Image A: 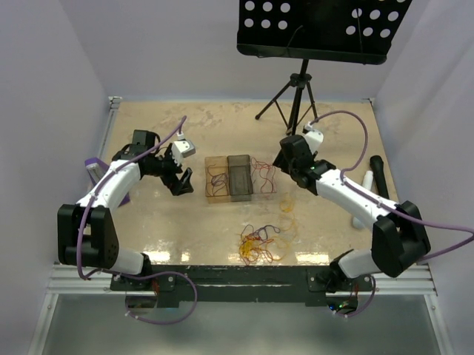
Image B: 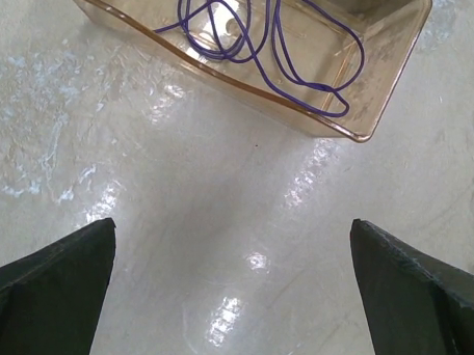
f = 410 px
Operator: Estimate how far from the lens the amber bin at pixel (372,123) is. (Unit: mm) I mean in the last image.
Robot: 186 millimetres
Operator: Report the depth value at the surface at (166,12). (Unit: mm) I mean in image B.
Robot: 235 millimetres
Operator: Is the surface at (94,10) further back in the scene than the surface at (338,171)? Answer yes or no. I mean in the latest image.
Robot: no
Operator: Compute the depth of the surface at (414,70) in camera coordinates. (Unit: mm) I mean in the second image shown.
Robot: 257 millimetres
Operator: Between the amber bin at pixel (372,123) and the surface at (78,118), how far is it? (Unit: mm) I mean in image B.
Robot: 161 millimetres
